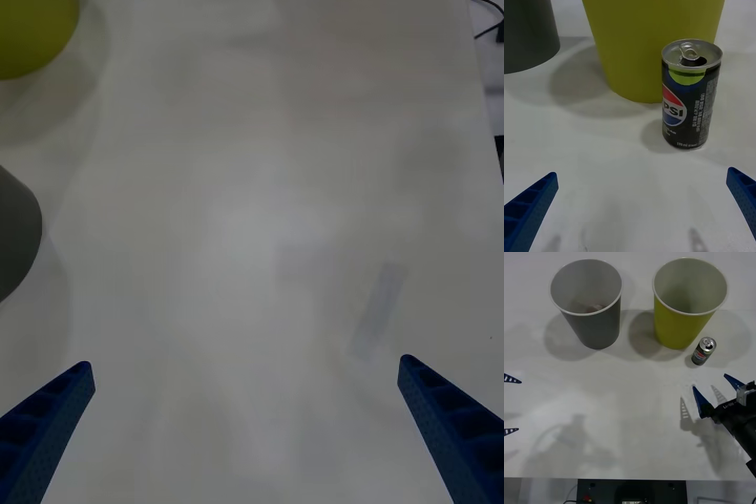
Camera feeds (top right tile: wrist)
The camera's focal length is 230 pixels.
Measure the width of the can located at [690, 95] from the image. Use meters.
0.048 m.
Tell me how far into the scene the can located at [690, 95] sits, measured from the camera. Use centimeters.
19.5 cm.
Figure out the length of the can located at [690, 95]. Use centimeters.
11.1 cm.
